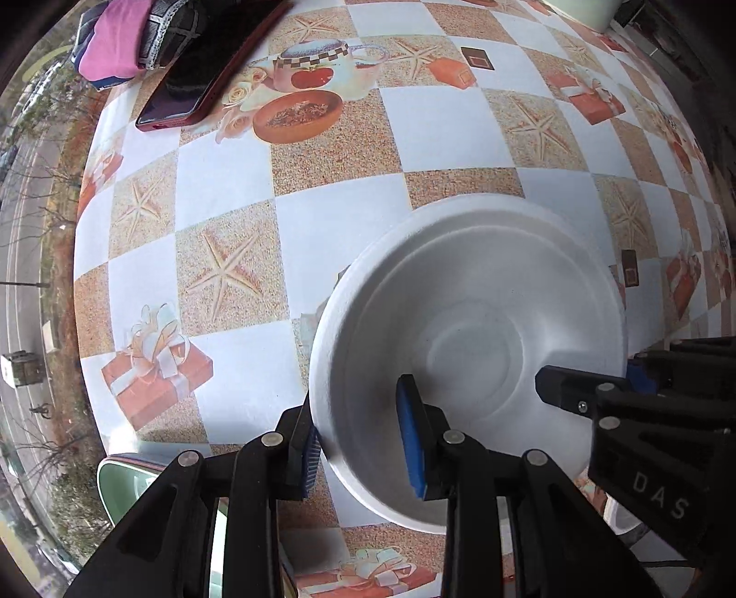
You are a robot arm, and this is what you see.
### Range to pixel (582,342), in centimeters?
roughly 10.3 centimeters

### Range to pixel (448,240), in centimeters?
roughly 10.1 centimeters

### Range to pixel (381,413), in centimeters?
roughly 12.0 centimeters

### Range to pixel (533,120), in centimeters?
roughly 13.2 centimeters

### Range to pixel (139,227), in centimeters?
roughly 14.2 centimeters

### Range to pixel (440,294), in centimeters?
roughly 12.2 centimeters

